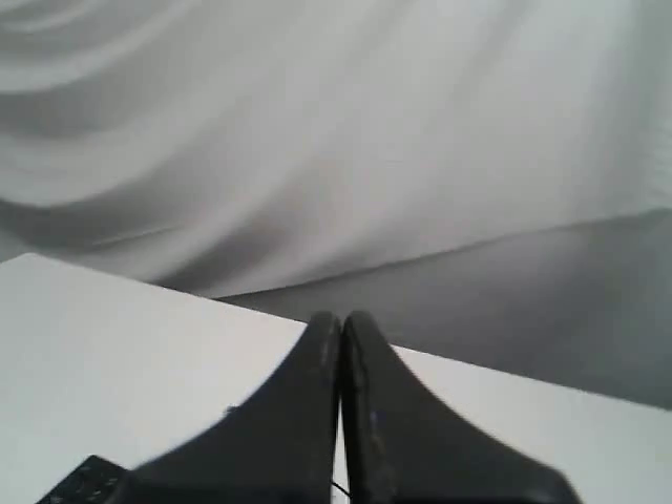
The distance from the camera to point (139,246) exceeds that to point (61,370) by 30.5 cm.
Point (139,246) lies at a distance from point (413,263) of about 54.0 cm.
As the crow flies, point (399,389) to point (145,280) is 105.1 cm.
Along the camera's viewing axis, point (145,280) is 105.2 cm out.
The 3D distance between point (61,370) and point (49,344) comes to 7.8 cm.
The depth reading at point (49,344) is 77.9 cm.
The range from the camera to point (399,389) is 8.1 cm.
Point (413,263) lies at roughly 88.5 cm from the camera.
